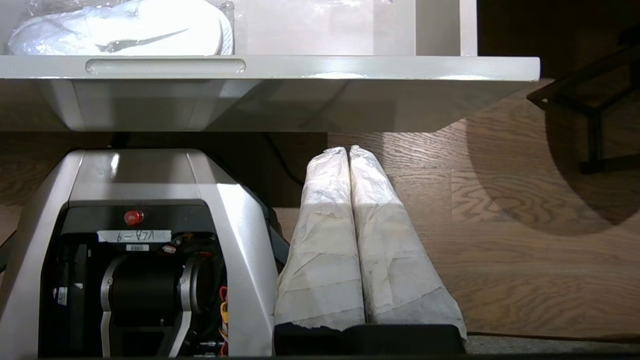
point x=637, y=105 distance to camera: 0.849 m
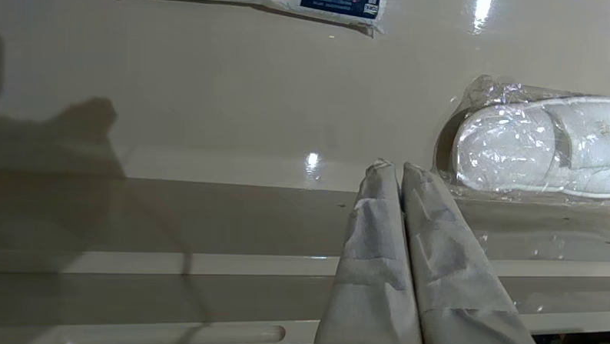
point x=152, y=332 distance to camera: 0.283 m
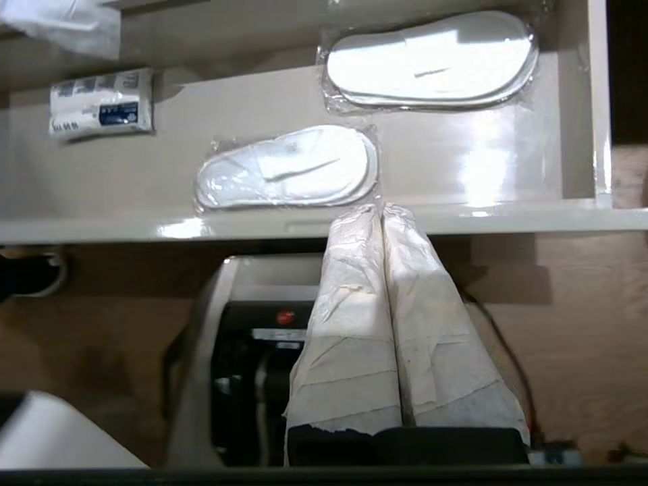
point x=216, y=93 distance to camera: 0.714 m
